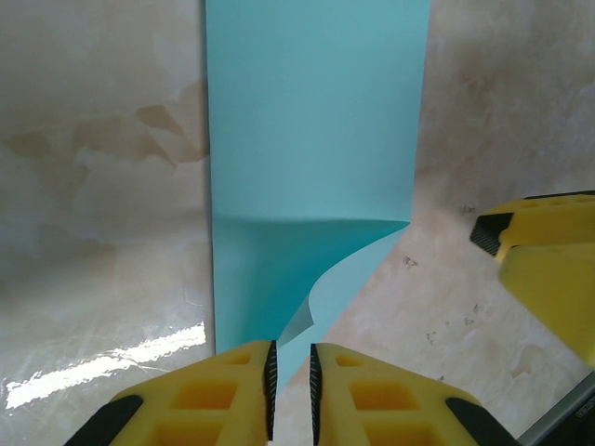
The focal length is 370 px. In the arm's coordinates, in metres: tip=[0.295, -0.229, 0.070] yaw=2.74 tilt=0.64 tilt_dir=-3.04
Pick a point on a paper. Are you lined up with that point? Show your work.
Paper: at (316, 122)
Going straight down, the gripper lands at: (213, 294)
Offset right in the image ≈ 0.045 m
Offset up in the image ≈ 0.067 m
Image right, in the arm's axes = (cos(yaw), sin(yaw)) = (cos(2.74), sin(2.74)) = (-0.920, 0.391)
Image up, in the arm's axes = (-sin(yaw), cos(yaw)) = (-0.391, -0.920)
Move = offset right × image right + offset up × image up = 0.045 × (-0.920, 0.391) + 0.067 × (-0.391, -0.920) = (-0.068, -0.044) m
Goal = tip + move = (0.295, -0.229) + (-0.068, -0.044) = (0.227, -0.273) m
Distance to move = √((-0.068)² + (-0.044)²) = 0.081 m
Lined up (within 0.02 m)? 0.081 ≥ 0.02, so no
